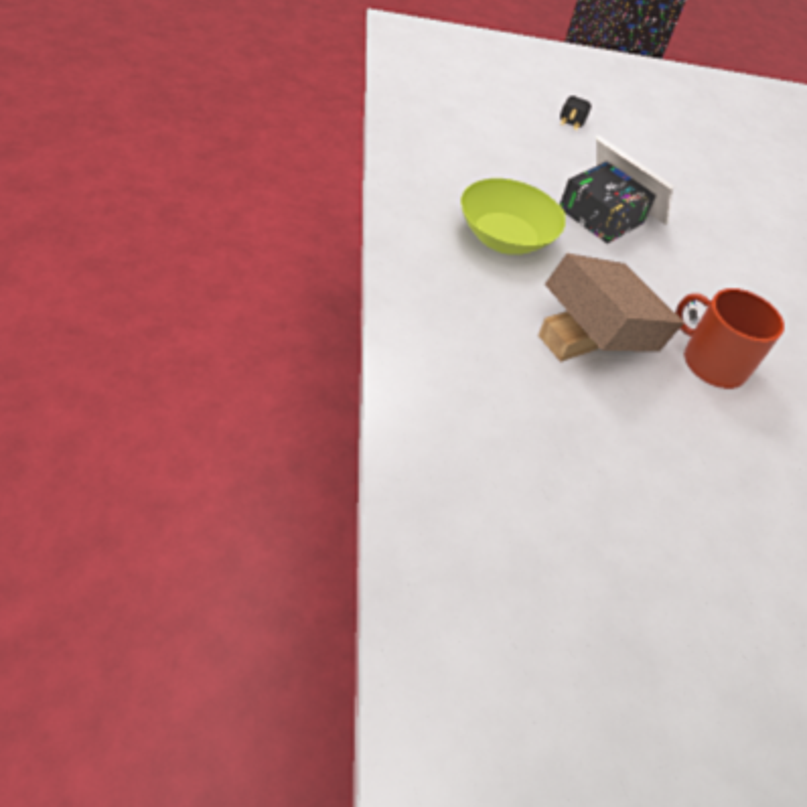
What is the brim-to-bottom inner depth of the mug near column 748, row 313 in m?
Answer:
0.078
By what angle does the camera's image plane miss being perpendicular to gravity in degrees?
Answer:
41
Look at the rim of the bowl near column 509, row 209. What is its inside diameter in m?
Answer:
0.134
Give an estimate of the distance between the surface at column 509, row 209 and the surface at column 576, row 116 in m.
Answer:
0.287
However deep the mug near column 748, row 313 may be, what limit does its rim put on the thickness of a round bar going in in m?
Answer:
0.077
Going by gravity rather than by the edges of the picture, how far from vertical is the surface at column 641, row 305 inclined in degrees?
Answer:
68
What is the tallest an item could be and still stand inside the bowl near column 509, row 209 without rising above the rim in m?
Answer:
0.036
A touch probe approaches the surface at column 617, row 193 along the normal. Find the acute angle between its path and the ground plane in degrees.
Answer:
90
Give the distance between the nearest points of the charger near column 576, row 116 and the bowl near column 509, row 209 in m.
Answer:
0.245
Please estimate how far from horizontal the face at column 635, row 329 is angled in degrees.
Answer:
88
